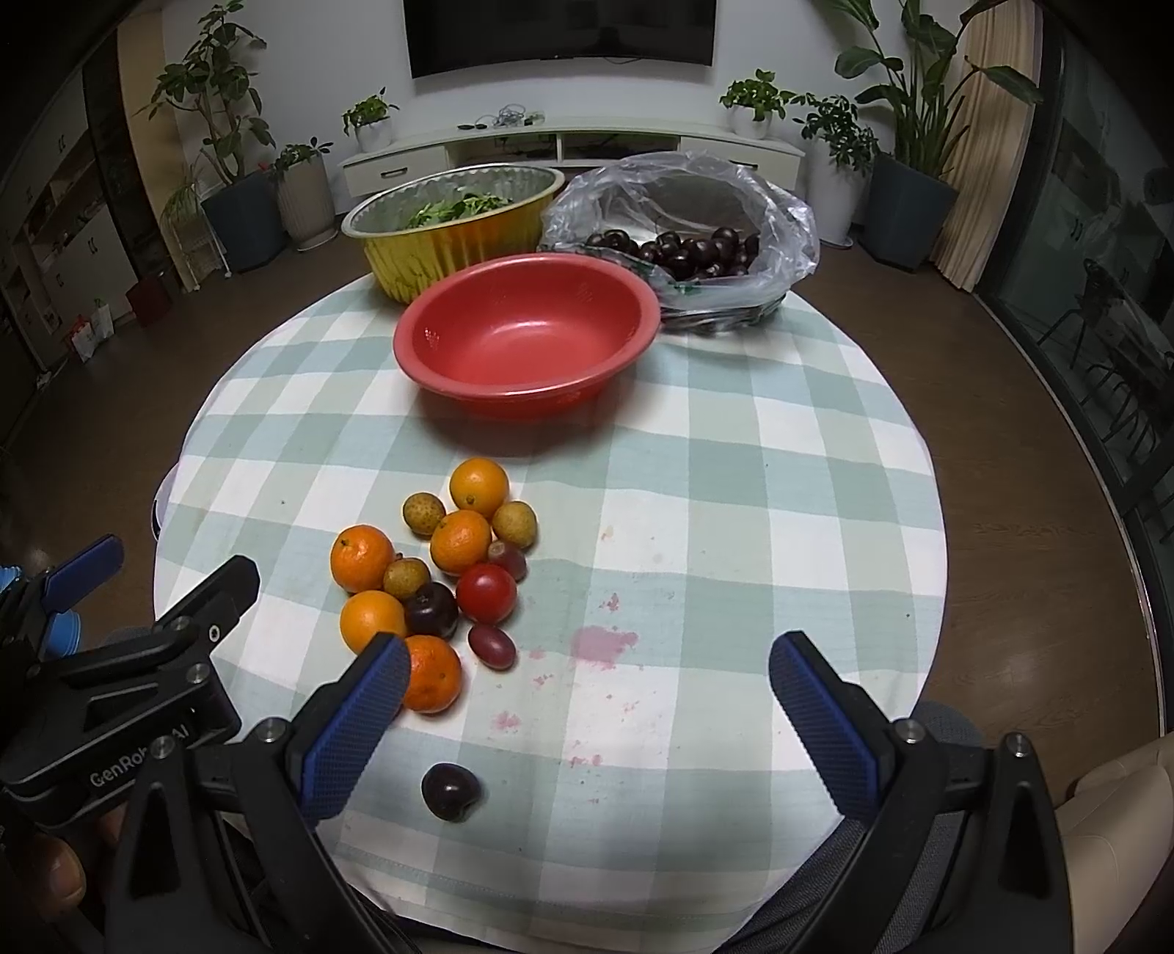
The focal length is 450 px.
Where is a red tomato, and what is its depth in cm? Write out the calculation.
Location: (486, 593)
Edge pixels: (486, 563), (486, 624)
Size in pixels = 624 - 563 = 61 px
Physical size ≈ 3.2 cm
Depth = focal length * physical size / size in pixels = 450 * 3.2 / 61 = 23.6 cm
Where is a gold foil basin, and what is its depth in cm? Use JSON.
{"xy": [456, 228], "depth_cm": 33.2}
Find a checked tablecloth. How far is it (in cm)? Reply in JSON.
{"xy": [734, 514], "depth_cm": 27.5}
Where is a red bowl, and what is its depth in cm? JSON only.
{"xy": [525, 331], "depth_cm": 37.7}
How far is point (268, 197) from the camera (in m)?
1.416
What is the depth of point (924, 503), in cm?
27.9
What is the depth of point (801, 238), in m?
0.287
